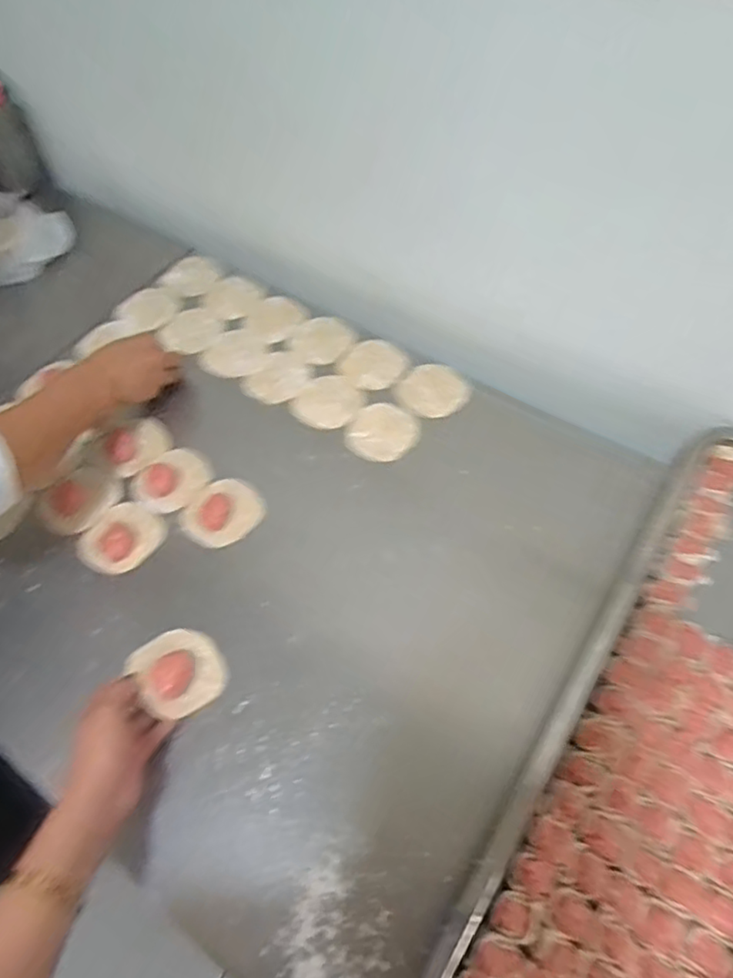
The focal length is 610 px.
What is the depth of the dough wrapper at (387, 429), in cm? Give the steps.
Edges: (344, 432), (420, 432)
True size ~ 9.0 cm
Size in pixels = 420 - 344 = 76 px
Depth = focal length * true size / size in pixels = 610 * 9.0 / 76 = 72.2 cm
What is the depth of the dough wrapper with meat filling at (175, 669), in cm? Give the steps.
Edges: (140, 701), (220, 652)
True size ~ 8.6 cm
Size in pixels = sqrt((220 - 140)**2 + (701 - 652)**2) = 94 px
Depth = focal length * true size / size in pixels = 610 * 8.6 / 94 = 55.8 cm
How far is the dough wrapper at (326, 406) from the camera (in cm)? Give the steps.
Edges: (348, 380), (307, 426)
True size ~ 7.4 cm
Size in pixels = sqrt((348 - 307)**2 + (426 - 380)**2) = 62 px
Depth = focal length * true size / size in pixels = 610 * 7.4 / 62 = 72.8 cm
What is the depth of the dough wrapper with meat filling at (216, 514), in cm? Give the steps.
Edges: (191, 540), (254, 487)
True size ~ 9.0 cm
Size in pixels = sqrt((254 - 191)**2 + (540 - 487)**2) = 82 px
Depth = focal length * true size / size in pixels = 610 * 9.0 / 82 = 67.0 cm
